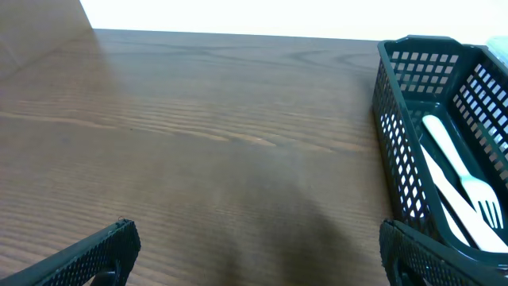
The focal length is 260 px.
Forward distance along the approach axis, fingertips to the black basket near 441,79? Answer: around 284mm
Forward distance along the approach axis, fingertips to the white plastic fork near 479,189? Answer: around 138mm
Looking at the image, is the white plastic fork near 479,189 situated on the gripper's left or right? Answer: right
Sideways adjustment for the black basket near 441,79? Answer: right: 256mm
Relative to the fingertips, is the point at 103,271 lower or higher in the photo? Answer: lower
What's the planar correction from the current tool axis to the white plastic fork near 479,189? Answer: right: 223mm and down: 81mm
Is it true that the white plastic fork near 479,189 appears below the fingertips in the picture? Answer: no
